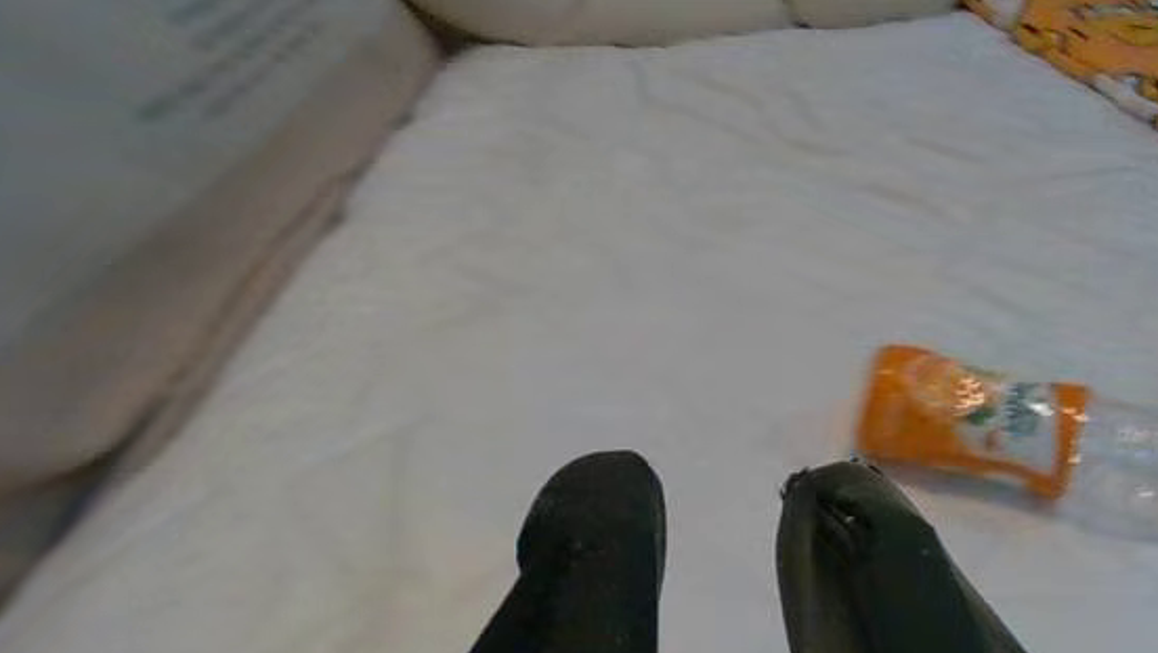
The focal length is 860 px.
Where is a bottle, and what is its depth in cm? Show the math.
Position in the image: (1045, 439)
Edge pixels: (1064, 516), (1099, 397)
Size in pixels = √((1099 − 1064)² + (516 − 397)²) = 124 px
True size ≈ 5.6 cm
Distance = focal length × true size ÷ size in pixels = 860 × 5.6 ÷ 124 = 38.8 cm
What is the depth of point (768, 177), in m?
0.722
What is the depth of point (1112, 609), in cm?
34.9
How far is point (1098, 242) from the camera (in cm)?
59.9
